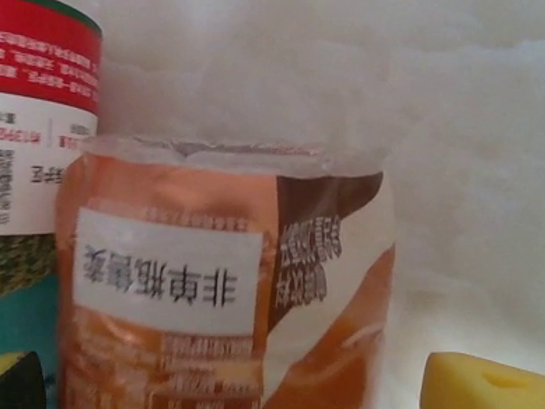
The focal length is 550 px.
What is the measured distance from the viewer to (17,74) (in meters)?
0.09

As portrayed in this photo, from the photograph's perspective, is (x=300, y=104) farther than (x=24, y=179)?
Yes

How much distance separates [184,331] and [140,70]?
0.09 metres

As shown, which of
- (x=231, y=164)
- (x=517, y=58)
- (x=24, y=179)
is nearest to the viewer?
(x=231, y=164)

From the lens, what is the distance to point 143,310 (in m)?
0.07

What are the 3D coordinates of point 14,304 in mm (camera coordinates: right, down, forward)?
(-45, 18, 94)

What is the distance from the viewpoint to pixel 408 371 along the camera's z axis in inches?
5.20

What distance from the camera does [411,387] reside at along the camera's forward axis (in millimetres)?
132

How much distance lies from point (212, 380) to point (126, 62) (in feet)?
0.31

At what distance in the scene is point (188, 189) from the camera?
0.233 ft

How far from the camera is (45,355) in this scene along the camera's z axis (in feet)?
0.33

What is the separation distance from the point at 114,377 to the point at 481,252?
8.9 cm

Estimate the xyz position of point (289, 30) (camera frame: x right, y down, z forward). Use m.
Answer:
(0.004, -0.043, 0.134)

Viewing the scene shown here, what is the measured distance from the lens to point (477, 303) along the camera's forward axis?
130 mm

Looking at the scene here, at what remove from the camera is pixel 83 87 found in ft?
0.36

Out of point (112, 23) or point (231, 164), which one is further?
point (112, 23)

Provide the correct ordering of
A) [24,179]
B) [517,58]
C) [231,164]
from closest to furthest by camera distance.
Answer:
[231,164] → [24,179] → [517,58]

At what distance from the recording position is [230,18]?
0.14 m

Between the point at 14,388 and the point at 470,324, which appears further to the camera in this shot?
the point at 470,324

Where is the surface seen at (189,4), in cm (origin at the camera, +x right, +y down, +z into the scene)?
(-2.1, -5.1, 13.6)

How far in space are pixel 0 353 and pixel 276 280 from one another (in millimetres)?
53

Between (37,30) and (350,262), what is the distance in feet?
0.23
